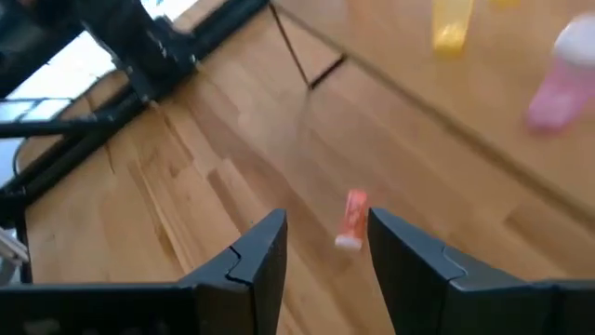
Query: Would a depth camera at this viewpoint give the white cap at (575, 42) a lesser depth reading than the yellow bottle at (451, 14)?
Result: yes
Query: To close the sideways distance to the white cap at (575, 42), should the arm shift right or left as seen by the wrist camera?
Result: right
